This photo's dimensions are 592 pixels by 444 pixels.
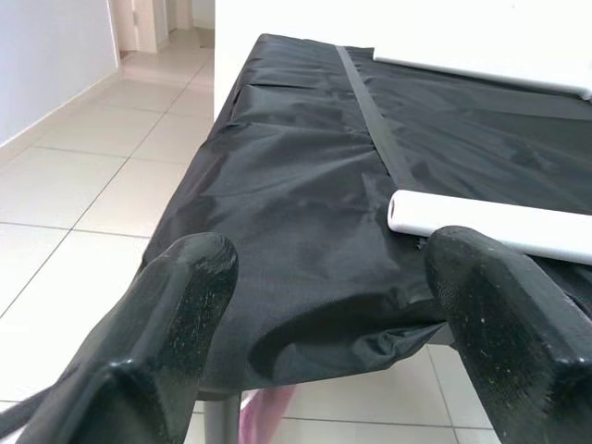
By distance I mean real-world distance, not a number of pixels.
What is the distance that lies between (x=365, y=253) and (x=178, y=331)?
14.5 cm

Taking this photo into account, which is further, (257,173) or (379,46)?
(379,46)

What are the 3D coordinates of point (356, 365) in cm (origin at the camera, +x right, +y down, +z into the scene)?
(2.7, 6.9, 17.9)

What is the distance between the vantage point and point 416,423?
82.1 centimetres

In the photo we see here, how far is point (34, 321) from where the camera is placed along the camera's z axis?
2.814 ft

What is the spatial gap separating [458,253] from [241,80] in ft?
1.191

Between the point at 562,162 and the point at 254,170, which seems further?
the point at 562,162

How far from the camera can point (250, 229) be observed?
204mm

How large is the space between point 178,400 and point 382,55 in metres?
0.620

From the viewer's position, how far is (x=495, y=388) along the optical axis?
0.072 metres

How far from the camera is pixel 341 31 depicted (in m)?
0.637

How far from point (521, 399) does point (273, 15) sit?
676 mm

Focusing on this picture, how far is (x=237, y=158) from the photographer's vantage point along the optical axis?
25.9 centimetres

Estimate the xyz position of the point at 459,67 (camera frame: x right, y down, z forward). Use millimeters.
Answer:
(243, -238, 568)

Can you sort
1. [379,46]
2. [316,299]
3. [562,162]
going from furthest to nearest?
[379,46], [562,162], [316,299]

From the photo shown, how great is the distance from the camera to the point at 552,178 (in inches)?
11.46

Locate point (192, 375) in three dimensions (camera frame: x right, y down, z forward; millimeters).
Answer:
(-22, 30, 75)

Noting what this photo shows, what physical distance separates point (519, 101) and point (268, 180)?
418mm

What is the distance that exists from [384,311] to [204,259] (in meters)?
0.120

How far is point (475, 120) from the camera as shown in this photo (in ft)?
1.276

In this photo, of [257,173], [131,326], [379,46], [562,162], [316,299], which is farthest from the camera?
[379,46]

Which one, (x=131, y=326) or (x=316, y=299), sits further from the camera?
(x=316, y=299)

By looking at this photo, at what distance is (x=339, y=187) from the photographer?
246 millimetres
